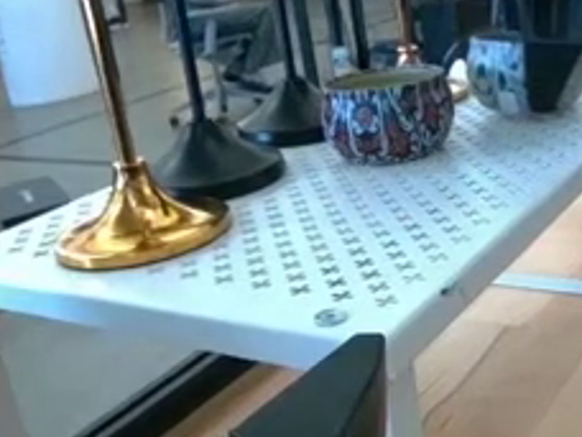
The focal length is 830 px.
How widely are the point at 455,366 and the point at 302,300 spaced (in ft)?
0.65

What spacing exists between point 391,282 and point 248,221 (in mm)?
94

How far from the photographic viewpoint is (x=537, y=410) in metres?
0.38

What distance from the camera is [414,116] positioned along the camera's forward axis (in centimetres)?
39.2

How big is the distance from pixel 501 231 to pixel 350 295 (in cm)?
6.3

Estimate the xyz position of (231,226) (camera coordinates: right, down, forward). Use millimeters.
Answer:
(-23, 3, 340)

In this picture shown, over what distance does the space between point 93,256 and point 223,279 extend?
0.07 meters

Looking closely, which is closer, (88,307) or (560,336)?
(88,307)

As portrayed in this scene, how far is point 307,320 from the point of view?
0.815ft

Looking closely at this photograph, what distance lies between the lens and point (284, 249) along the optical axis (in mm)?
304

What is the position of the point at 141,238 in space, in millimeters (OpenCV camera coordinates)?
(-56, 8, 332)

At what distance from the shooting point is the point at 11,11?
13.296ft

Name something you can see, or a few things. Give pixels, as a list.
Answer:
- gold holder (123, 141)

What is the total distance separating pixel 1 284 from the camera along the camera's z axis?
350mm

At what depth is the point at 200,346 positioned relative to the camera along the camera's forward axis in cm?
27.4

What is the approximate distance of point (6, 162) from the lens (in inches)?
142.29
